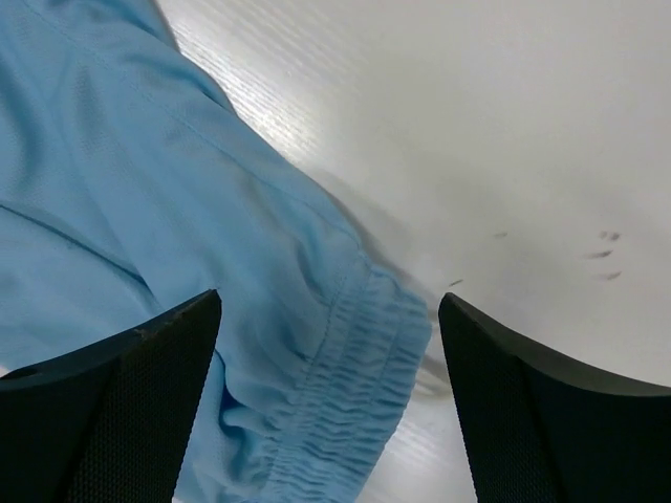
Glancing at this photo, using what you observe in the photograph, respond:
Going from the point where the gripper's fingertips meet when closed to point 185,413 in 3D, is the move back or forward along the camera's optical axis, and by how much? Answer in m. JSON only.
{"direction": "back", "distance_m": 0.032}

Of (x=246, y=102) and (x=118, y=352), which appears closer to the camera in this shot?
(x=118, y=352)

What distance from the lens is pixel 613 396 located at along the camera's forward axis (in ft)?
0.18

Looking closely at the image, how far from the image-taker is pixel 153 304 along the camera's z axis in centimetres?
22.2

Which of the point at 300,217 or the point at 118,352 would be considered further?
the point at 300,217

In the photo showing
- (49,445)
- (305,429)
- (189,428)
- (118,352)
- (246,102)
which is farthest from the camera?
(246,102)

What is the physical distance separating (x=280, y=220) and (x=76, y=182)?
11.4cm

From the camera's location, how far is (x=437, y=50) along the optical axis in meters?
0.21

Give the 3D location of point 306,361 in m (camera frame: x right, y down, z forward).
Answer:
(-0.018, 0.052, 0.190)

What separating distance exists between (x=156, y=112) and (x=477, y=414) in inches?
7.89

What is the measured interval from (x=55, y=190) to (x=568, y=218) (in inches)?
10.92

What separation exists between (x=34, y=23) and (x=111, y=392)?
215 millimetres

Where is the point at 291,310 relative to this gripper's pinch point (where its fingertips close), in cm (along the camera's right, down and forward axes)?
(-1.9, 1.0, 4.6)

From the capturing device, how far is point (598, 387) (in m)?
0.07

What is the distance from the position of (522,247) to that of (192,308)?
176mm

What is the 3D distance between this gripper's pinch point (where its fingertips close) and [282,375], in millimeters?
61

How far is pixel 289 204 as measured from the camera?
0.21m

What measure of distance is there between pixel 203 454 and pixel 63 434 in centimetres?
14.6

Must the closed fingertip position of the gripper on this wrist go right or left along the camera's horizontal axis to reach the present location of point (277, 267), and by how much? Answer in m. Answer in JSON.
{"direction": "left", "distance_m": 0.027}

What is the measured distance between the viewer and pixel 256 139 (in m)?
0.21

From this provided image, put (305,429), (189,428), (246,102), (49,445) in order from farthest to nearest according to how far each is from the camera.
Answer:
(246,102), (305,429), (189,428), (49,445)

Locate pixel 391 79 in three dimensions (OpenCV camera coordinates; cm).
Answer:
(2.4, -8.7, 21.1)

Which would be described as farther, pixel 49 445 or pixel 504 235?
pixel 504 235

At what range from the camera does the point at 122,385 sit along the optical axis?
8.5 centimetres

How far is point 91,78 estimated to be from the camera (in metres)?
0.21

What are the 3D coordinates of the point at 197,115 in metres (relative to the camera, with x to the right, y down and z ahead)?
(-0.075, -0.068, 0.209)

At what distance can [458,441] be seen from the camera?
9.70 inches
